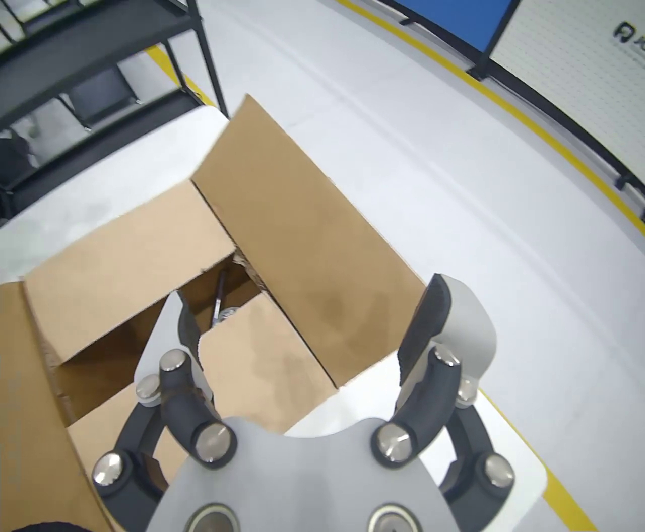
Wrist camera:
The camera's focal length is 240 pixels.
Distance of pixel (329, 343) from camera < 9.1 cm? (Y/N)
N.
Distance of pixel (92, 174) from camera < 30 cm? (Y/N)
N.
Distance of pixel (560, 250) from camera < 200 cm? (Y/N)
Y.
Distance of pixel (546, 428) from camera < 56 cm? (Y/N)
N.
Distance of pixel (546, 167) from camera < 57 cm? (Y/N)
N.
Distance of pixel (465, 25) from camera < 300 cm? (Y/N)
Y.
